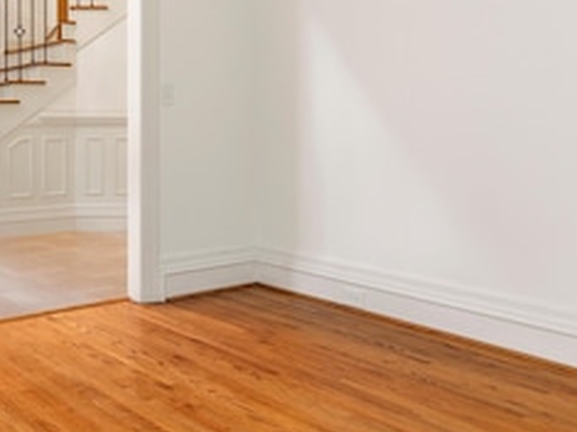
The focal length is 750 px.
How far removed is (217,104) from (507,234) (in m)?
1.82

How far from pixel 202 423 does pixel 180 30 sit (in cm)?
240

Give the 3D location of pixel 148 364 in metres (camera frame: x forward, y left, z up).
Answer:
(3.27, 0.62, -0.63)

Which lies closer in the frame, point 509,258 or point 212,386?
point 212,386

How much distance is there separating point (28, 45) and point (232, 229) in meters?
3.89

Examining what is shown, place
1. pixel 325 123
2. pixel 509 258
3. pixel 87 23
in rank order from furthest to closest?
pixel 87 23 > pixel 325 123 > pixel 509 258

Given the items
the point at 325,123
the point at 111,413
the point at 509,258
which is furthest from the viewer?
the point at 325,123

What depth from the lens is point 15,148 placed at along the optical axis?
21.3 ft

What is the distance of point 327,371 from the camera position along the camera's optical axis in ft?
10.8

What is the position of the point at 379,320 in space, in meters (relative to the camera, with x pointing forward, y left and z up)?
(4.11, -0.44, -0.52)

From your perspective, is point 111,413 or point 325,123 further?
point 325,123

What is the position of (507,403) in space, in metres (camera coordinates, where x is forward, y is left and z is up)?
(3.05, -0.78, -0.67)

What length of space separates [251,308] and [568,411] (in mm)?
1745

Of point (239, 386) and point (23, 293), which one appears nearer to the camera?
point (239, 386)

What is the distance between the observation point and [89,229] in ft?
22.8

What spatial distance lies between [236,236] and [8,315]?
1.46 metres

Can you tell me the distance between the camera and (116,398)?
2872 mm

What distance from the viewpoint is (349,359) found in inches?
137

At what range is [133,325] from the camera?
12.6 feet

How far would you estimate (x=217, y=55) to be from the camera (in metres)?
4.48

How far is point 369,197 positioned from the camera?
13.6 ft

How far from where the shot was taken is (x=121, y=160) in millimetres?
6990

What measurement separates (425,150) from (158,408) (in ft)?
6.18
